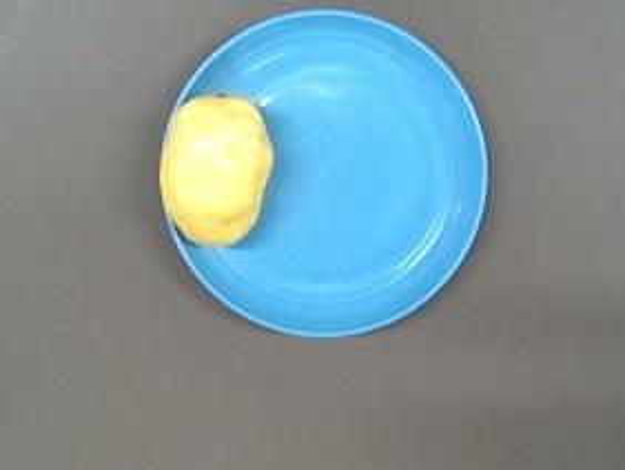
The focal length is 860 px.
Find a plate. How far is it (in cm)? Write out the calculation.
Pixel: (375, 193)
Edges: (319, 336), (341, 11)
Size in pixels = sqrt((341 - 319)**2 + (336 - 11)**2) = 326 px
Actual size ~ 19.7 cm
Distance from the camera = focal length * actual size / size in pixels = 860 * 19.7 / 326 = 52.0 cm
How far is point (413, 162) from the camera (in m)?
0.535
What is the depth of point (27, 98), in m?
0.527
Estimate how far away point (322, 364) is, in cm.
55.3
